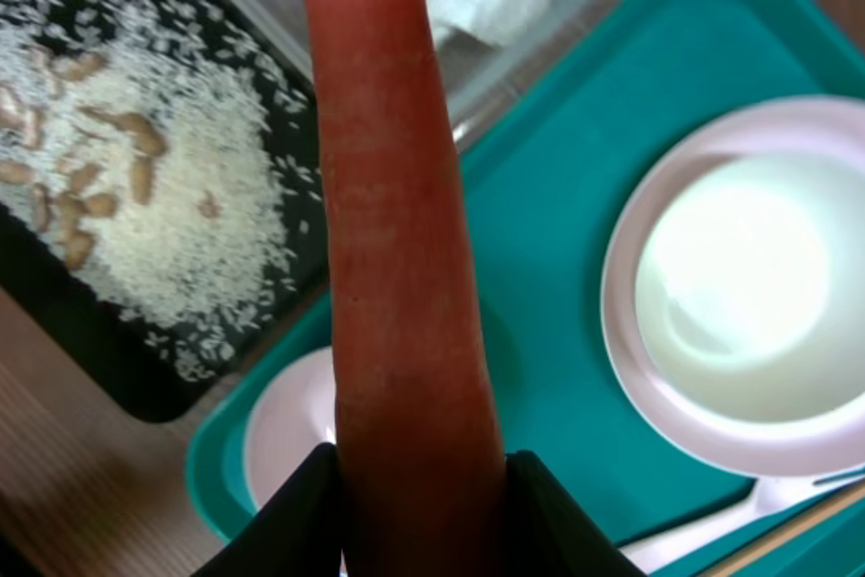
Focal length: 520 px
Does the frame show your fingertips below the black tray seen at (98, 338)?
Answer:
Yes
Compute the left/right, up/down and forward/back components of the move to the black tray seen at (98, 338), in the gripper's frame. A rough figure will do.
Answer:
19 centimetres to the left, 9 centimetres down, 19 centimetres forward
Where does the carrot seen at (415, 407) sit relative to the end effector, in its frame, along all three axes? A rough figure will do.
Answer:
0 centimetres to the left, 2 centimetres up, 1 centimetre back
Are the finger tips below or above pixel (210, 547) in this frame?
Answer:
Above
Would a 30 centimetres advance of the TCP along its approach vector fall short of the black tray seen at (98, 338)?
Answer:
No
